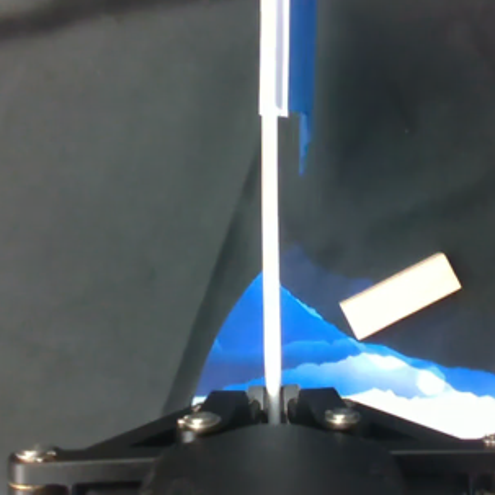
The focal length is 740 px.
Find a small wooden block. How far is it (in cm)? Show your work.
Pixel: (423, 283)
Opposite edges: (348, 321), (452, 270)
Size in the image = √((452 - 348)² + (321 - 270)²) = 116 px
Real size ≈ 7.4 cm
Distance = focal length · real size / size in the image = 740 · 7.4 / 116 = 47.2 cm
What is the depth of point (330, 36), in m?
0.486
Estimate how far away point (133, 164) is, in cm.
48.2
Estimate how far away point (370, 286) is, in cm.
48.2
